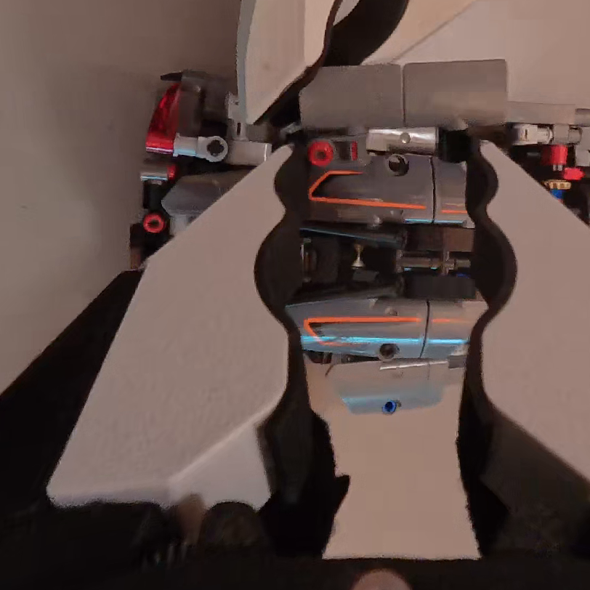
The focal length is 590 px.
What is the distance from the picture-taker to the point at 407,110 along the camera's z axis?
0.127m

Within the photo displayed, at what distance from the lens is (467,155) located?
0.136m

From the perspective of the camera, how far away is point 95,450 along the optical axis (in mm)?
74

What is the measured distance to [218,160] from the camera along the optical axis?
18.3 cm

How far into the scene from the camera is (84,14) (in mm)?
214

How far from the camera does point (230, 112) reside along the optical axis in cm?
18.9

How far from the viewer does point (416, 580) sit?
0.055 metres

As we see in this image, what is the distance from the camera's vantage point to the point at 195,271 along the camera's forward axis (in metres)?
0.095
